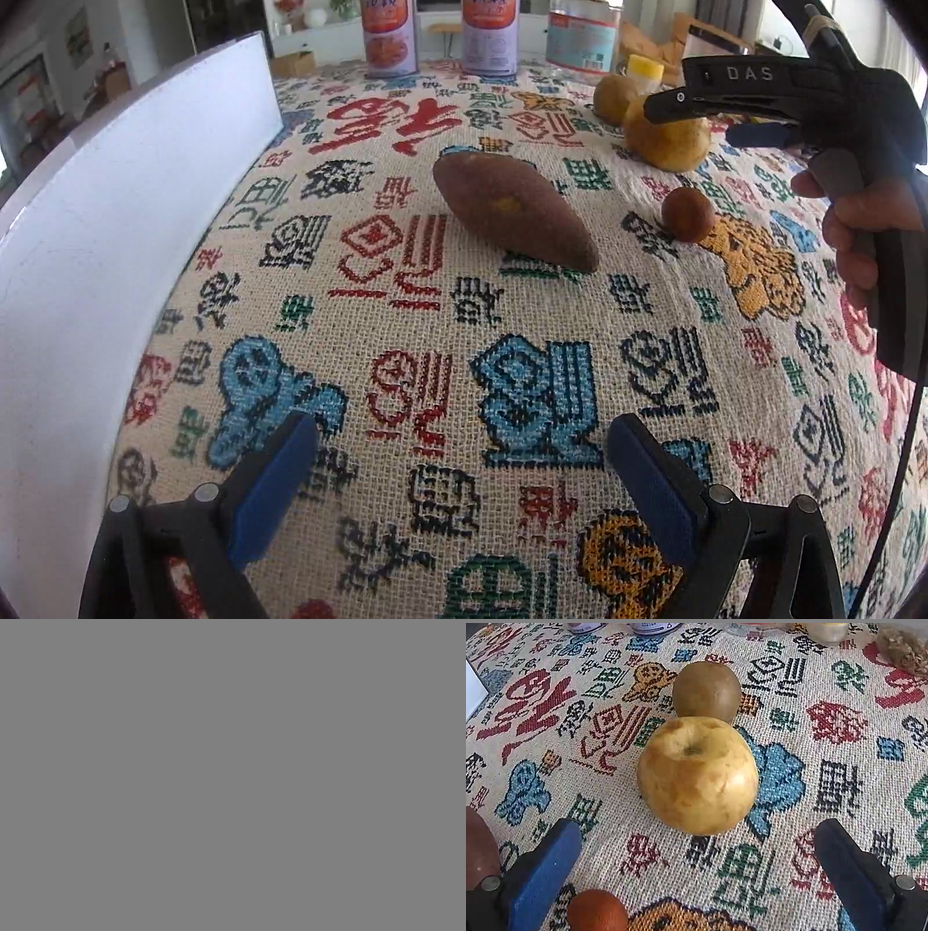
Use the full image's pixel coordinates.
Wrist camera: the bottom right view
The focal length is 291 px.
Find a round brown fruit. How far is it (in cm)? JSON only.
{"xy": [705, 694], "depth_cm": 18.7}
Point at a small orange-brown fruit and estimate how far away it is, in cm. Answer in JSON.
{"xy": [597, 916], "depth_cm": 11.5}
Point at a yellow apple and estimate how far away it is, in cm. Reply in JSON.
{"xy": [698, 776], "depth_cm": 13.4}
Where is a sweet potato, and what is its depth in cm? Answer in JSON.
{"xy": [473, 853], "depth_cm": 13.3}
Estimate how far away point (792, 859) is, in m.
0.141
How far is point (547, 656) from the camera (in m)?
0.329
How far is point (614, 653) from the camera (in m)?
0.300
